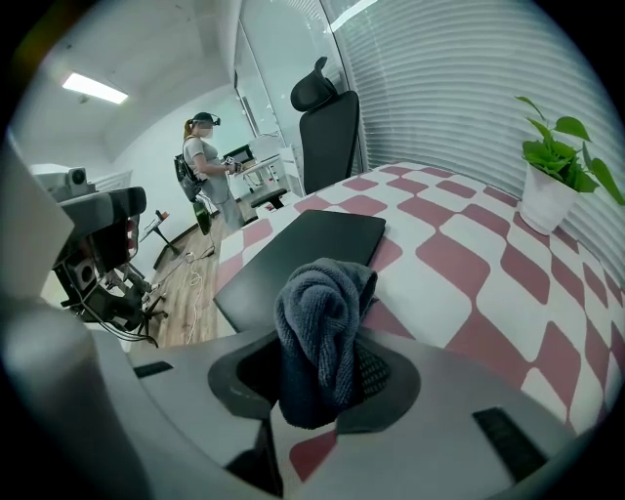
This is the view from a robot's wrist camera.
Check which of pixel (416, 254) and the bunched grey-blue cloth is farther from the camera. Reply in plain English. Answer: Farther: pixel (416, 254)
